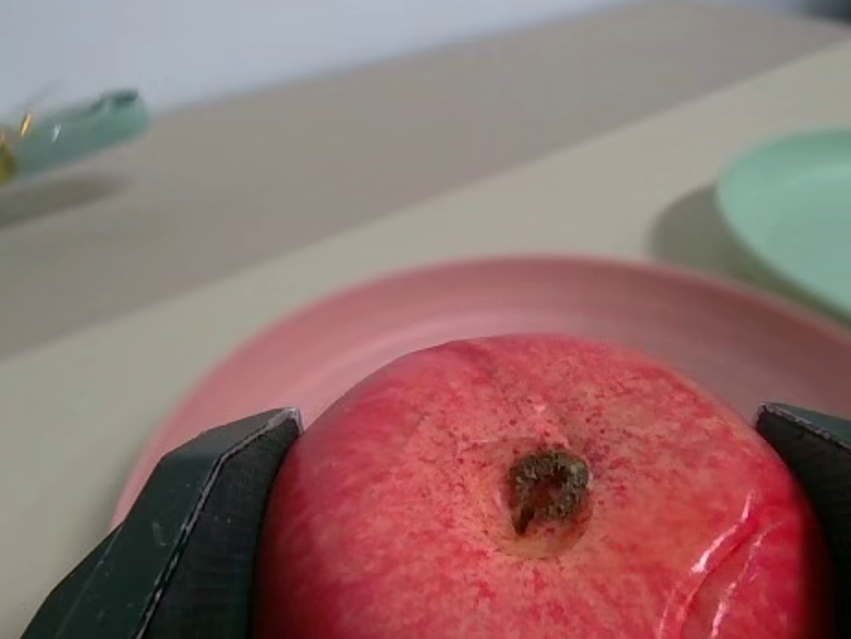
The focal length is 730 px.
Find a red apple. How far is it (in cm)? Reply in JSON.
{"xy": [540, 569], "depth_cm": 7.0}
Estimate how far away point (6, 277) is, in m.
0.305
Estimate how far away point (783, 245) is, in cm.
29.3
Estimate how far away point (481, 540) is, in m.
0.073
